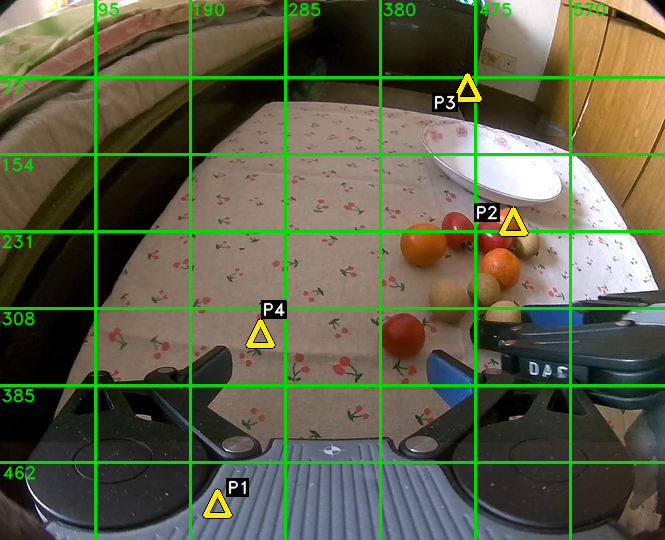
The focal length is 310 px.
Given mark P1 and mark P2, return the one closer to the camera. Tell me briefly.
Pretty sure it's mark P1.

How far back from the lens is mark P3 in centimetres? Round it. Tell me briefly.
It's about 90 centimeters away.

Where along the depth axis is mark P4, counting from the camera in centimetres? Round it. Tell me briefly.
Looks like 20 centimeters.

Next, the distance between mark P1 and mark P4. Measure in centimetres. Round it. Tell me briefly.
I get 16 centimeters.

